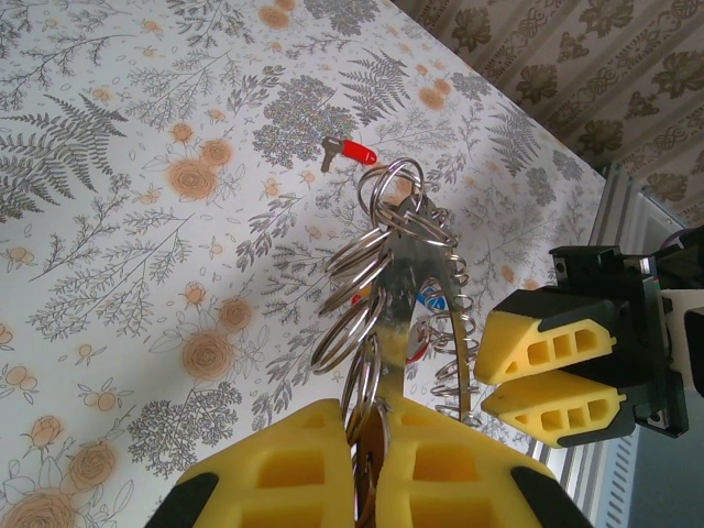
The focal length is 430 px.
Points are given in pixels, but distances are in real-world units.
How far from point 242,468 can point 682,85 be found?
785mm

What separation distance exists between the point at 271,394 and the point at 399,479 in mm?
318

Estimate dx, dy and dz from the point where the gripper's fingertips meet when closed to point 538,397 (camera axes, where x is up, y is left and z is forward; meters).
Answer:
(-0.032, -0.089, 0.117)

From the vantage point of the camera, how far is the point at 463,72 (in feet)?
2.208

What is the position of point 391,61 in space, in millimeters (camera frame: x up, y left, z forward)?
(293, -51, 614)

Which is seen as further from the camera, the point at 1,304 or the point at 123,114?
the point at 123,114

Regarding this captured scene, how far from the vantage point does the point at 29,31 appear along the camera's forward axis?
415 millimetres

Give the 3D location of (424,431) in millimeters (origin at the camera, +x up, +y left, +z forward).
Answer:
(-29, -12, 75)

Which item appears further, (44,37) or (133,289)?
(44,37)

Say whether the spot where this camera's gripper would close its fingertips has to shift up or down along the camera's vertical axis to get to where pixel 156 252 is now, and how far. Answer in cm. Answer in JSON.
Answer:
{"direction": "up", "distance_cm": 4.5}

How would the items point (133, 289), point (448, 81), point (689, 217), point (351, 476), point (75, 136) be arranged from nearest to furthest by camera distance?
point (351, 476), point (133, 289), point (75, 136), point (448, 81), point (689, 217)

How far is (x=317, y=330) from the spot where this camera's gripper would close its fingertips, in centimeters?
30.9

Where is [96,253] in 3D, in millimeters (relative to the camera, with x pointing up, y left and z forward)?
(9, 216, 353)

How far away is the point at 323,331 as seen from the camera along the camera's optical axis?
1.315 feet

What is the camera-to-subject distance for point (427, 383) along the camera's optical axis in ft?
1.380

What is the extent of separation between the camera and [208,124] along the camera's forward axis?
44.9cm

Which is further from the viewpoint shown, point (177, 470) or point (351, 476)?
point (177, 470)

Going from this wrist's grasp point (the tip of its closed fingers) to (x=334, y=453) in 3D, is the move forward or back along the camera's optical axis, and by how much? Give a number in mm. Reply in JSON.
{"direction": "back", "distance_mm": 25}

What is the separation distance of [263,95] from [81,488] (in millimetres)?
413

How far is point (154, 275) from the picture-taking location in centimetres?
36.4

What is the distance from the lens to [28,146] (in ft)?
1.206

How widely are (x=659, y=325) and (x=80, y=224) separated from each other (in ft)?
1.358

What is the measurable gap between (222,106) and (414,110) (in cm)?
25.9

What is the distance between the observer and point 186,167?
41.8 centimetres

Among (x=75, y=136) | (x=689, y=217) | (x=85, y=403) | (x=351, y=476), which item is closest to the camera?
(x=351, y=476)

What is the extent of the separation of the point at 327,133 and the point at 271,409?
0.318m

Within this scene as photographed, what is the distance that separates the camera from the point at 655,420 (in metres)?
0.226
